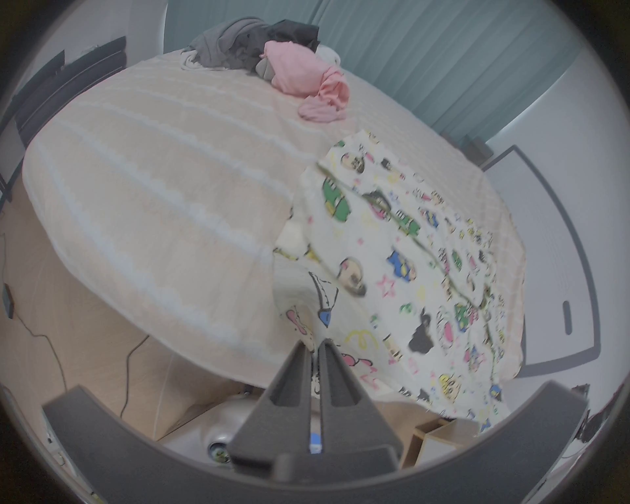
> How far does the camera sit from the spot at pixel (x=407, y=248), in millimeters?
Roughly 210 mm.
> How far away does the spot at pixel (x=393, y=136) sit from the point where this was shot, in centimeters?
Around 41.4 cm.
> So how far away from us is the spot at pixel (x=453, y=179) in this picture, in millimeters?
Roughly 530 mm.
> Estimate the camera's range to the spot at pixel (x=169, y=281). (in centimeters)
About 11.5 cm from the camera.
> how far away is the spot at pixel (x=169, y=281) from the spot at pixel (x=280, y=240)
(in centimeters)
Straight line: 10.6 cm.
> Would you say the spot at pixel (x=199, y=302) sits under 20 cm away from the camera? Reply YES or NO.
YES
